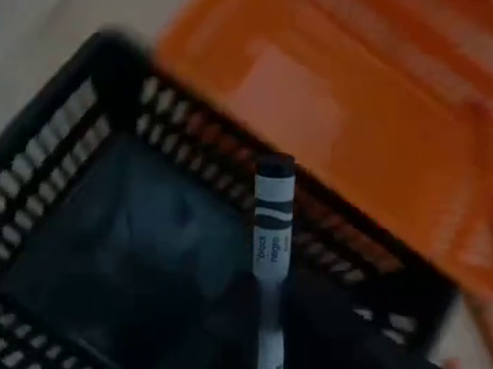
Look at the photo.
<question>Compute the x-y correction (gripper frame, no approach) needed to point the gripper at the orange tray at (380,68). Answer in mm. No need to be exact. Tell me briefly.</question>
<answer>Shift 66 mm right and 46 mm up.</answer>
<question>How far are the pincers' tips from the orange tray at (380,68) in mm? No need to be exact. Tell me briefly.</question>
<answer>The orange tray at (380,68) is 160 mm away.</answer>
